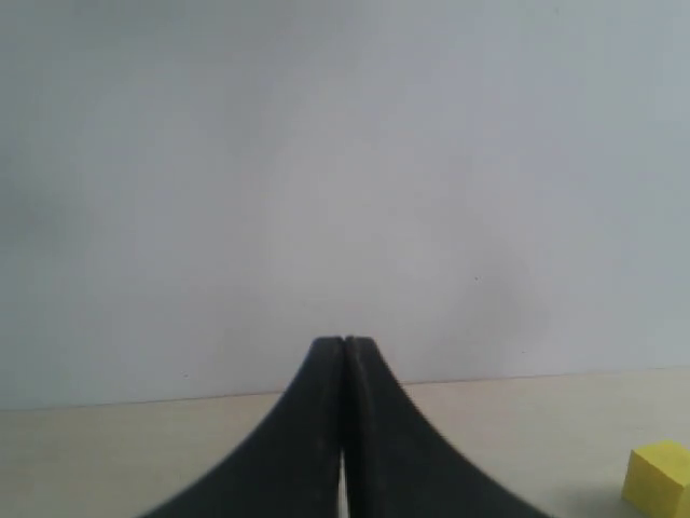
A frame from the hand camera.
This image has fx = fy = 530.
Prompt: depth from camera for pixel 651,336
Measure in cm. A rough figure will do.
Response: 87 cm.

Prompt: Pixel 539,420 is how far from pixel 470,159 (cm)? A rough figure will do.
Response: 37 cm.

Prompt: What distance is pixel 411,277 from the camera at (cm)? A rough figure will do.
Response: 74 cm.

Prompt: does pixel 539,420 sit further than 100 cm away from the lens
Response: Nope.

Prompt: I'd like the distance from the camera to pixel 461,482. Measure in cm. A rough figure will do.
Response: 7 cm.

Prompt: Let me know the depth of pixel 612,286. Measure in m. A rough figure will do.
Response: 0.82 m.

